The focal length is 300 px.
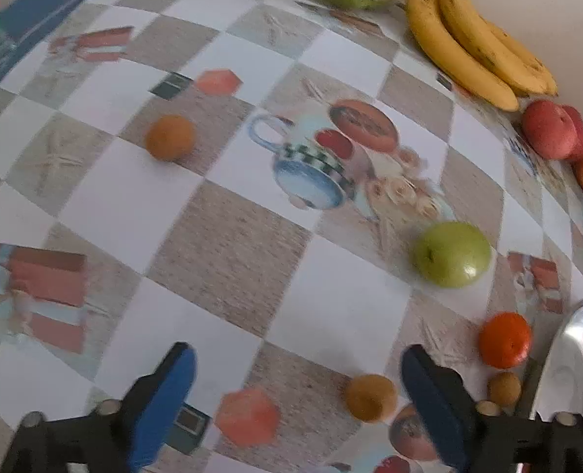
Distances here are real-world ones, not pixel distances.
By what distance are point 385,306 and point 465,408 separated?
0.094 m

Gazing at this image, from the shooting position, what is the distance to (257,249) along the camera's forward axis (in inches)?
6.00

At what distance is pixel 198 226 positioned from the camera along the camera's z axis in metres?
0.149

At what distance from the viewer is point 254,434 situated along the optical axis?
12.0 centimetres

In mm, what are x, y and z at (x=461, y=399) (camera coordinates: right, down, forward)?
(49, 46, 67)

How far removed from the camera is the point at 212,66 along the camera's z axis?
186mm

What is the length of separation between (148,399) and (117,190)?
12.0 centimetres

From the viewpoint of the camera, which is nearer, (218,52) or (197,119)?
(197,119)

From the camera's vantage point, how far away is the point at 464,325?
0.542ft

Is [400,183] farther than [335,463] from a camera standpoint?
Yes

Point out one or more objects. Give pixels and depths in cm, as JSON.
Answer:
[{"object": "small brown fruit", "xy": [370, 396], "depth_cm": 11.9}, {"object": "green apple", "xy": [451, 254], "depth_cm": 14.1}]

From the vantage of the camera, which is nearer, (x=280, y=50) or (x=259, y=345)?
(x=259, y=345)

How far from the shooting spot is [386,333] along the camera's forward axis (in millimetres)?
152

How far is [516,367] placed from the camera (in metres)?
0.165

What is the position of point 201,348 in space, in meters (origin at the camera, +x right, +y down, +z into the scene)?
(-0.043, 0.052, 0.130)

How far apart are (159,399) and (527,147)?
0.387m

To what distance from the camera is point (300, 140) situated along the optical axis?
180 millimetres

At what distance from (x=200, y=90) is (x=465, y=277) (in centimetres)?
19.9
